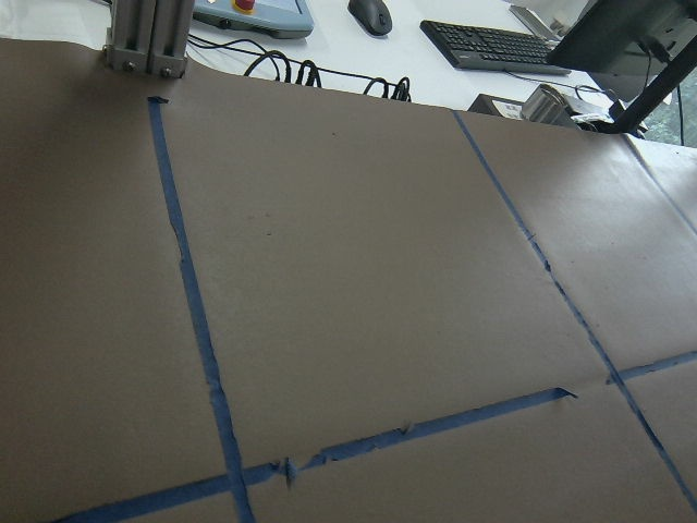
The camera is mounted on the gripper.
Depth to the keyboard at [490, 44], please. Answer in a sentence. The keyboard at [490, 44] has a depth from the camera of 1139 mm.
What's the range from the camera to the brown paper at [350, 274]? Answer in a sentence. The distance between the camera and the brown paper at [350, 274] comes out to 444 mm.
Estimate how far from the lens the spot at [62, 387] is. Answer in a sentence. Measured from the camera, the spot at [62, 387] is 297 mm away.
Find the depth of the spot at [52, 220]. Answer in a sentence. From the lens, the spot at [52, 220] is about 356 mm away.
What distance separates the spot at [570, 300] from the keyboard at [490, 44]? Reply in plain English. Straight-line distance, the spot at [570, 300] to the keyboard at [490, 44]: 796 mm.
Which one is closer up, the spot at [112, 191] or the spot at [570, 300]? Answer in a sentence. Looking at the spot at [112, 191] and the spot at [570, 300], what sits nearer the lens is the spot at [112, 191].
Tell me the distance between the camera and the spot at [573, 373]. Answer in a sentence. The z-distance from the camera to the spot at [573, 373] is 489 mm.
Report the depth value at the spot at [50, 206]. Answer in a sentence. The spot at [50, 206] sits 361 mm from the camera.
